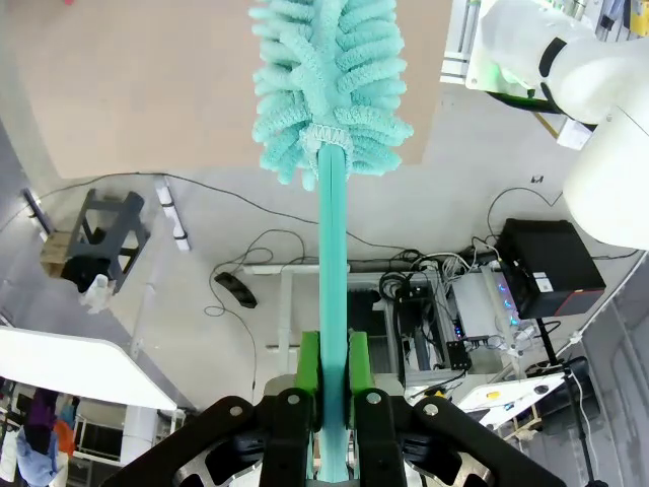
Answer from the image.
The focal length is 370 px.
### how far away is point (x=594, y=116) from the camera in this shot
Approximately 33 cm.

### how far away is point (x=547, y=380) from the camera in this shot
Approximately 151 cm.

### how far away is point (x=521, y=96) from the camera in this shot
Approximately 54 cm.

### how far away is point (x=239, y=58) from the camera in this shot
Approximately 40 cm.

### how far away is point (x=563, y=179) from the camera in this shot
Approximately 158 cm.

